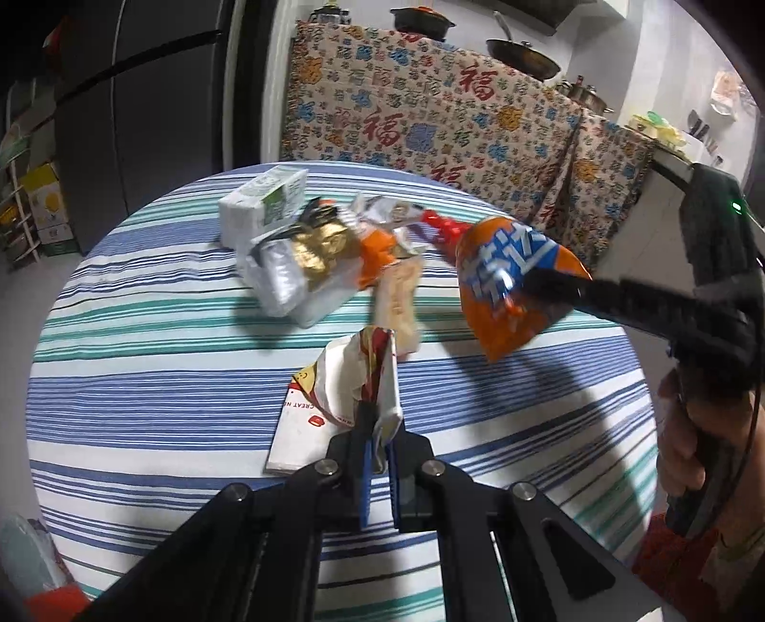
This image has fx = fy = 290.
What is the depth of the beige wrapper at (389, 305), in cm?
19.8
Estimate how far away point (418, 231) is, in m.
0.318
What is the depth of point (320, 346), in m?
0.186
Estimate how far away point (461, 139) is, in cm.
74.6
